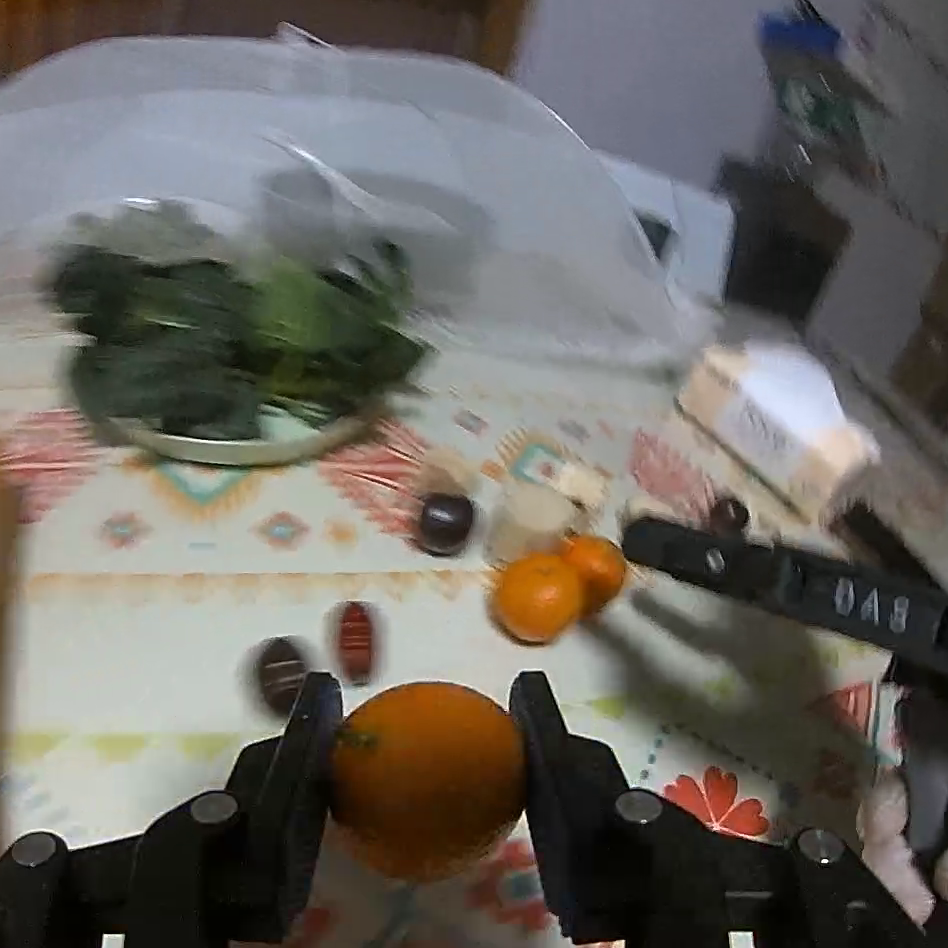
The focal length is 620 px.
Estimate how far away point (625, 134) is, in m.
1.28
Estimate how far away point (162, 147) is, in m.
0.40
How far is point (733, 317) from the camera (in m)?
0.72
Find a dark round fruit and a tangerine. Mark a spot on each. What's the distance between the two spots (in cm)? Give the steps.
Dark round fruit: pixel (445, 526), depth ~ 26.4 cm
Tangerine: pixel (540, 594), depth ~ 23.3 cm
Offset across the image ~ 4.4 cm
Depth offset = 26.4 - 23.3 = 3.1 cm
Distance = sqrt(offset across the image**2 + depth offset**2) = sqrt(4.4**2 + 3.1**2) = 5.4 cm
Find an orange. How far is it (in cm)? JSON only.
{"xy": [429, 761], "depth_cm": 9.0}
